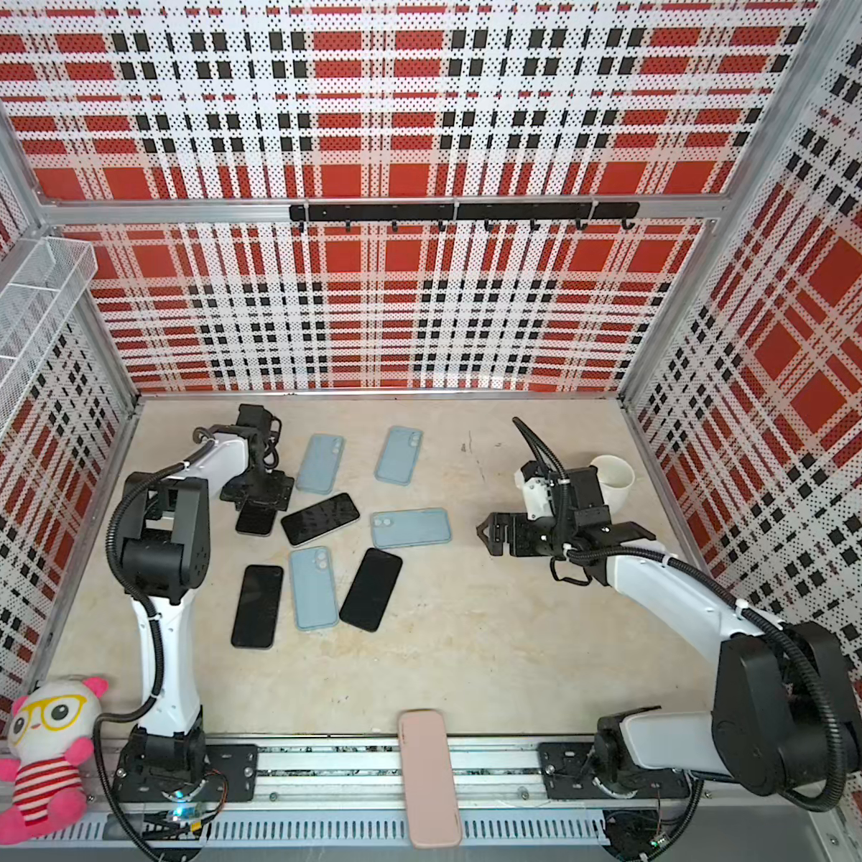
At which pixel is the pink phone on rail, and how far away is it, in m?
(429, 799), 0.710 m
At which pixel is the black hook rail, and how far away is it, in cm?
(583, 212), 89.6 cm
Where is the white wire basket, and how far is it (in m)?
(58, 289), 0.807 m
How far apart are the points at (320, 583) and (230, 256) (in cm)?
63.5
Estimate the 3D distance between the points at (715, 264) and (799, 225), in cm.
18.1
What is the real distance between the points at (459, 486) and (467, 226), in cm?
49.8
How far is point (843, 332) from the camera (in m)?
0.722
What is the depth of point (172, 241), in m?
0.973
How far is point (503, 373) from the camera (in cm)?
126.0
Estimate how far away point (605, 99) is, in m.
0.797
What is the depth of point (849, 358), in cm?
71.3
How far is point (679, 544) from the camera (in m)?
1.011
